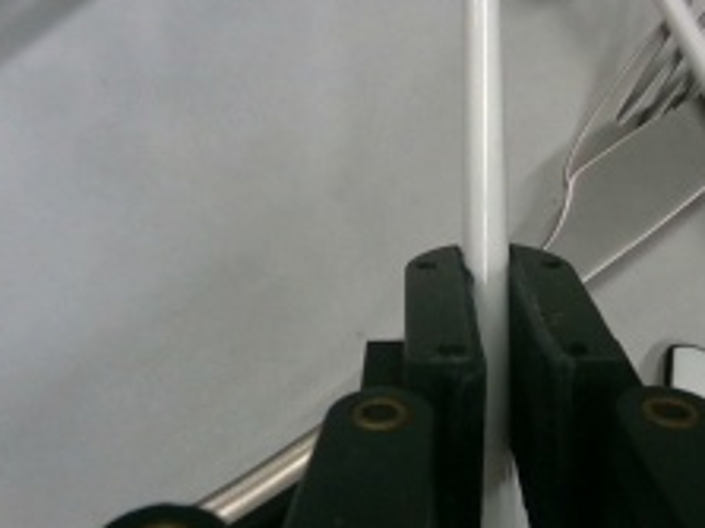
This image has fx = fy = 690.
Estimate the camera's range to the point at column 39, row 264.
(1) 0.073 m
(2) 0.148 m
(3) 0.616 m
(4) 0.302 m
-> (2)
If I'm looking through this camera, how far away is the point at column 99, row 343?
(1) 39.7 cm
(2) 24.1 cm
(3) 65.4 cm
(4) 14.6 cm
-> (4)
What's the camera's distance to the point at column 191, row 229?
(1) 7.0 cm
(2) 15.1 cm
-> (2)
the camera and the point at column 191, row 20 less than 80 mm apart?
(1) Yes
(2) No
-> (2)
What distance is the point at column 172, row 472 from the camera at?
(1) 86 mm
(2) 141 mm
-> (2)
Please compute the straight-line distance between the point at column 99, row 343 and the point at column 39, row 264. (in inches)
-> 0.8 in
